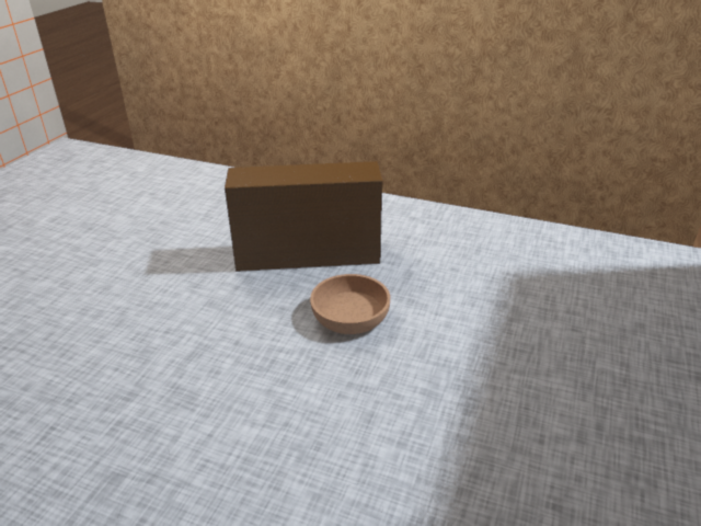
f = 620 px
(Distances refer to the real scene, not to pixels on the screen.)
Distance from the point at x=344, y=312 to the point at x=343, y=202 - 5.4 inches
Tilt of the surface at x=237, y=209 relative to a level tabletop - 90°
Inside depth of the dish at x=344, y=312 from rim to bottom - 0.8 inches
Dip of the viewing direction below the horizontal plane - 34°
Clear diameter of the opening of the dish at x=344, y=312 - 3.4 inches
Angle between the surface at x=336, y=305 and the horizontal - 0°
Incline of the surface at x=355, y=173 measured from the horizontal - 0°
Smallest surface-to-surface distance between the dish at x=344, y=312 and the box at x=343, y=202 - 2.2 inches
